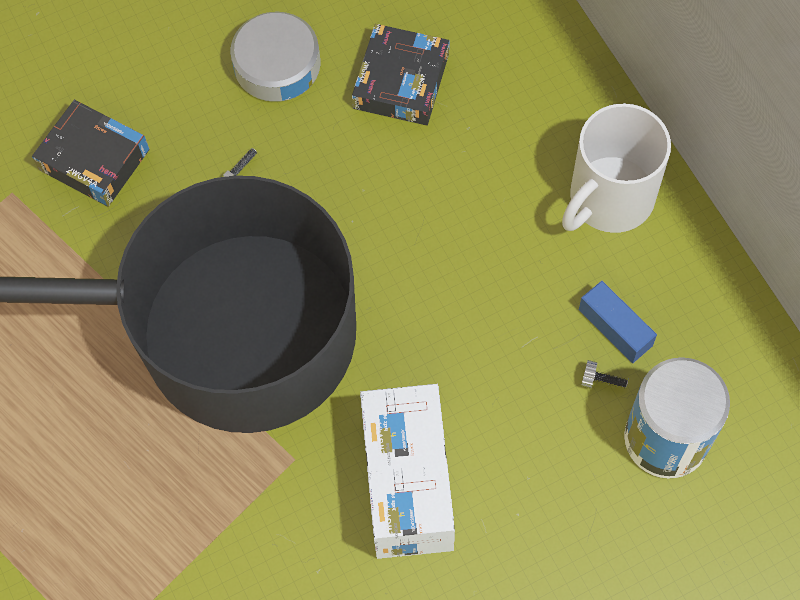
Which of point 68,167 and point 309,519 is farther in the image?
point 68,167

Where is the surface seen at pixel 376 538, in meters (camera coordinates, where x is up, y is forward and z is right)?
(-0.194, 1.236, -0.019)

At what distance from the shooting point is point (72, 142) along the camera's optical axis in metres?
1.43

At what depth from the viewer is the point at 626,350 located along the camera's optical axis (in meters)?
1.35

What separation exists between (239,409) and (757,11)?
52.9 centimetres

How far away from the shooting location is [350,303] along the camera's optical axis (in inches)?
50.00

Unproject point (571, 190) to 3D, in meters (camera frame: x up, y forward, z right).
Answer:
(0.102, 1.422, 0.160)

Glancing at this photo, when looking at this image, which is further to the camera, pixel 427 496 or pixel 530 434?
pixel 530 434

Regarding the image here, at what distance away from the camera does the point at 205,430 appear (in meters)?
1.35

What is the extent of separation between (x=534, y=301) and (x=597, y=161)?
156mm

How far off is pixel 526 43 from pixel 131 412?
0.53 metres

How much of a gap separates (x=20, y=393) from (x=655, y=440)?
0.56 meters

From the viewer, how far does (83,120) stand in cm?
144.0

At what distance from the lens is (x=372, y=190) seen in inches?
56.63

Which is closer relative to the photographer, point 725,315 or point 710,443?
point 710,443

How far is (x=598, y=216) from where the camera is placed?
1.40m

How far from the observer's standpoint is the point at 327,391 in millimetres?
1343
